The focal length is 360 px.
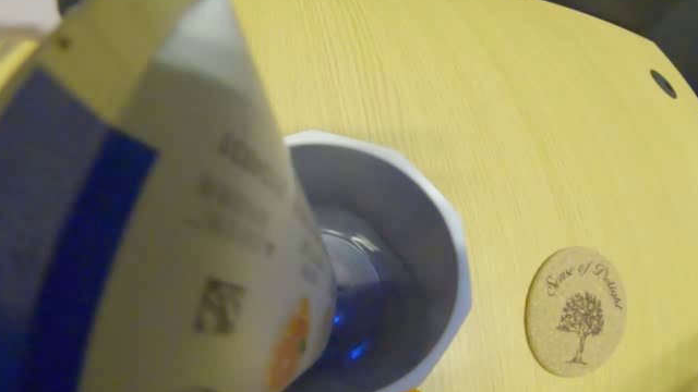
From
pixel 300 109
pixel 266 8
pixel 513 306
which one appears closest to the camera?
pixel 513 306

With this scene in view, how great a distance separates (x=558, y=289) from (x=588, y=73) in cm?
29.2

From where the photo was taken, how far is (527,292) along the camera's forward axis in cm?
19.7

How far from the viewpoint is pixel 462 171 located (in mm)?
231

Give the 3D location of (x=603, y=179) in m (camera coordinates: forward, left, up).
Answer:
(0.245, -0.223, 0.023)

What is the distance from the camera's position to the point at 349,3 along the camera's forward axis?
1.010 ft

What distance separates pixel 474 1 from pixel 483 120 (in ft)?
0.734

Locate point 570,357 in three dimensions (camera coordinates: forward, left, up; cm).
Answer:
(17.9, -15.6, -11.9)

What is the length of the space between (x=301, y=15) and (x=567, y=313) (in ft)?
1.175

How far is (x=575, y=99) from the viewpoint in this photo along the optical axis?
0.284 meters

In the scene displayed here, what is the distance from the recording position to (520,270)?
20.4cm

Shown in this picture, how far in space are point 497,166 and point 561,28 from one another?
31.0 centimetres

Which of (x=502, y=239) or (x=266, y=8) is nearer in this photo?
(x=502, y=239)

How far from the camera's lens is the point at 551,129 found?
0.854ft

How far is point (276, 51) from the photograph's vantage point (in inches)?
10.53

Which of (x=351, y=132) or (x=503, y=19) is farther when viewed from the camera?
(x=503, y=19)

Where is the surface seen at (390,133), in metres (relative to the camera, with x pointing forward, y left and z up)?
(0.237, -0.029, 0.050)

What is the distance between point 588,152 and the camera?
0.838 feet

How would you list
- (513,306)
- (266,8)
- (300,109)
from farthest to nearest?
(266,8) > (300,109) > (513,306)

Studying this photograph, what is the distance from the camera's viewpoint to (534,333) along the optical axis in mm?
185

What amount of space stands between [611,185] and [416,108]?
19.0 centimetres

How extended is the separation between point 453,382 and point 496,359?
3.2 centimetres
